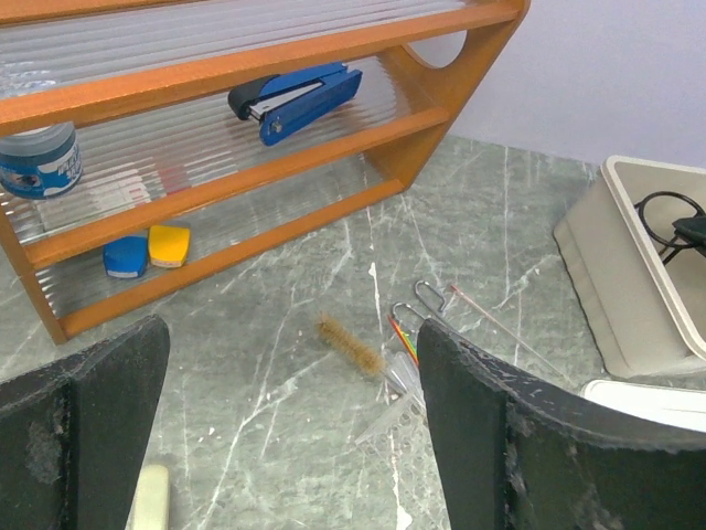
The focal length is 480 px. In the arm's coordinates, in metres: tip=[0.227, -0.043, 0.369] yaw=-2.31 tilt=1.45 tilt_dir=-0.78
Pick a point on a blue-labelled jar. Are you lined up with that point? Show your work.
Blue-labelled jar: pixel (34, 157)
Going straight down, the gripper lands at: (201, 483)
Error right in the picture ≈ -0.160 m
Error up in the picture ≈ 0.186 m
Picture right, in the arm's axes = (cos(yaw), sin(yaw)) = (cos(-2.31), sin(-2.31)) = (-0.674, -0.739)
Picture up, in the arm's axes = (-sin(yaw), cos(yaw)) = (0.739, -0.674)
Move = error right × picture right + error up × picture up = -0.160 × (-0.674, -0.739) + 0.186 × (0.739, -0.674) = (0.245, -0.007) m
New position = tip + move = (0.227, -0.043) + (0.245, -0.007) = (0.472, -0.050) m
Distance to move = √(0.245² + (-0.007)²) = 0.245 m
Lined up (within 0.02 m)? 0.245 ≥ 0.02, so no
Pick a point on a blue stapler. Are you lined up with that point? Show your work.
Blue stapler: pixel (284, 99)
Going straight down, the gripper lands at: (201, 483)
Error right in the picture ≈ 0.026 m
Error up in the picture ≈ 0.336 m
Picture right, in the arm's axes = (cos(yaw), sin(yaw)) = (cos(-2.31), sin(-2.31)) = (-0.674, -0.739)
Picture up, in the arm's axes = (-sin(yaw), cos(yaw)) = (0.739, -0.674)
Move = error right × picture right + error up × picture up = 0.026 × (-0.674, -0.739) + 0.336 × (0.739, -0.674) = (0.231, -0.246) m
New position = tip + move = (0.227, -0.043) + (0.231, -0.246) = (0.458, -0.289) m
Distance to move = √(0.231² + (-0.246)²) = 0.337 m
Lined up (within 0.02 m)? 0.337 ≥ 0.02, so no
